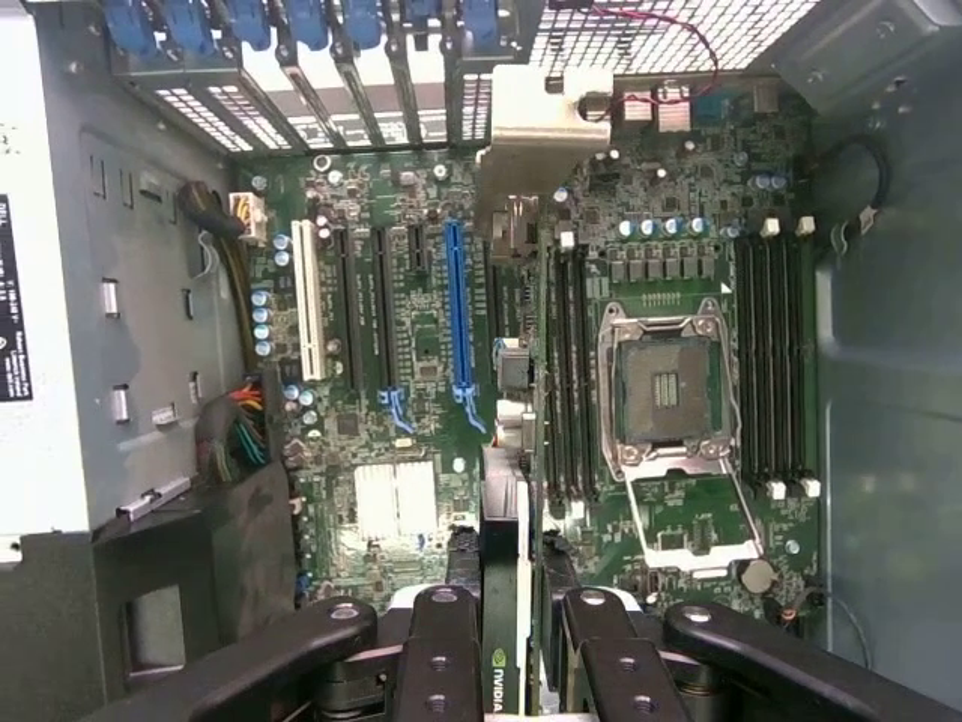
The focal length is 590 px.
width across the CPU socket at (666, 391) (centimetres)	8
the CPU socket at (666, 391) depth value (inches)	13
